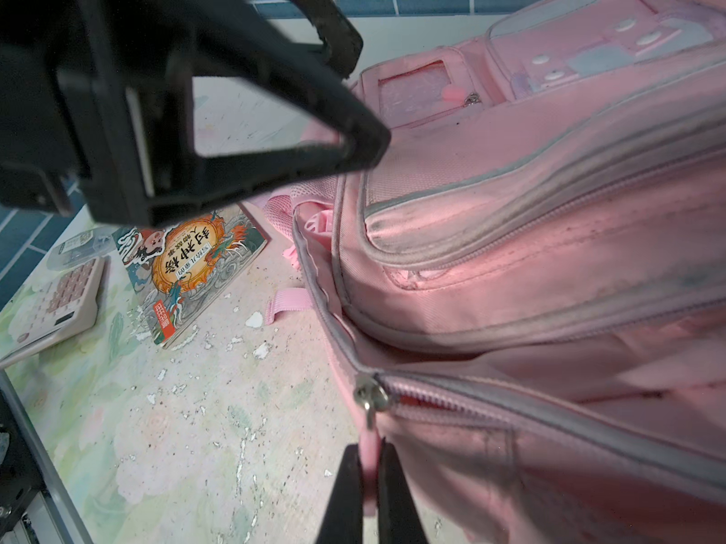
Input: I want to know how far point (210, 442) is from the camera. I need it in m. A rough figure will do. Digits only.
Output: 0.29
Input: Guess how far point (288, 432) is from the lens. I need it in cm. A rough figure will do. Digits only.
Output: 27
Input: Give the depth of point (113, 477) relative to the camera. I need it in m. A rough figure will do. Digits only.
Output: 0.32
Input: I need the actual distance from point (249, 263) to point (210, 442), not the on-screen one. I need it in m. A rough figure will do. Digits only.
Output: 0.18
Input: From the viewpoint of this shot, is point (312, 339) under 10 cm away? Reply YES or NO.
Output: NO.
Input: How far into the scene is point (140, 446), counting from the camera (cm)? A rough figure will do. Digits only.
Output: 32
